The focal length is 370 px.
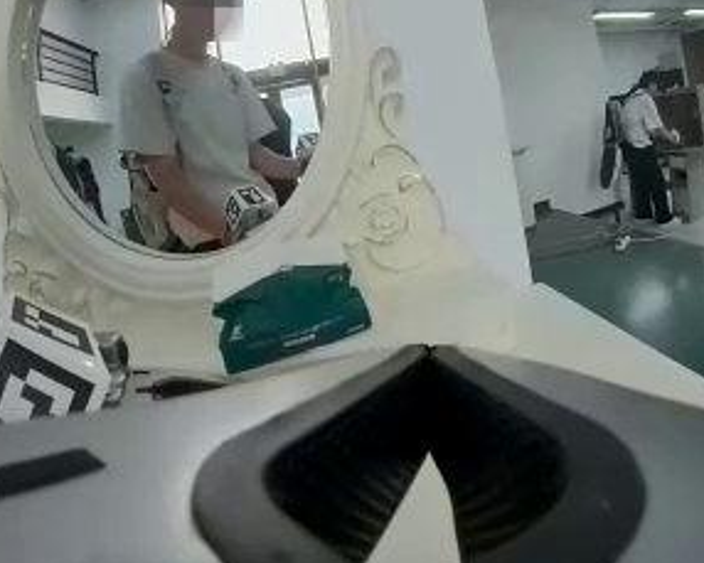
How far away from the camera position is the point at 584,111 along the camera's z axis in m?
2.954

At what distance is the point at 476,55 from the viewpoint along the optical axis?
0.447m

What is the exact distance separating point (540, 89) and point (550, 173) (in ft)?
2.778

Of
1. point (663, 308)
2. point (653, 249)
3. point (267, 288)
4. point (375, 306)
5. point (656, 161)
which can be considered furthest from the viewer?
point (656, 161)

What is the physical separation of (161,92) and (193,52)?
6.8 centimetres

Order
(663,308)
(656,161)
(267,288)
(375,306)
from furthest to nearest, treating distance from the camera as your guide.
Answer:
(656,161) → (663,308) → (375,306) → (267,288)

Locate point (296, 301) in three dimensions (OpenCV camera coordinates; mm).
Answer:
(-57, 21, 403)

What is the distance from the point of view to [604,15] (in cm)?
269.2

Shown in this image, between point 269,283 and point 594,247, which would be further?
point 594,247

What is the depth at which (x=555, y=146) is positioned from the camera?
3.078 meters

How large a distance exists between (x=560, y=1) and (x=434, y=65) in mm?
3712

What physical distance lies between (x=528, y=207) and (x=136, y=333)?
3.473 metres

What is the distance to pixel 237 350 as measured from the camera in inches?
15.29

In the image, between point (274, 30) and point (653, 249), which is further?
point (653, 249)

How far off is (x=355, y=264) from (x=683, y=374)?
15.75 inches

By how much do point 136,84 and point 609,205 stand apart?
4084 mm

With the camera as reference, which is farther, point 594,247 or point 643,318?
point 594,247

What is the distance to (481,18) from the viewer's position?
432mm

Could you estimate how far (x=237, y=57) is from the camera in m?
0.431

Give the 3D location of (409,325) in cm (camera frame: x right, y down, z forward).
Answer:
(6.2, 4.9, 41.7)

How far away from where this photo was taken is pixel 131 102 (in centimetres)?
44.3

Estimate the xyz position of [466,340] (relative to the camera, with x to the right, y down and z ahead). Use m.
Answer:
(0.127, 0.071, 0.425)

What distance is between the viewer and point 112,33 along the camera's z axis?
408 mm
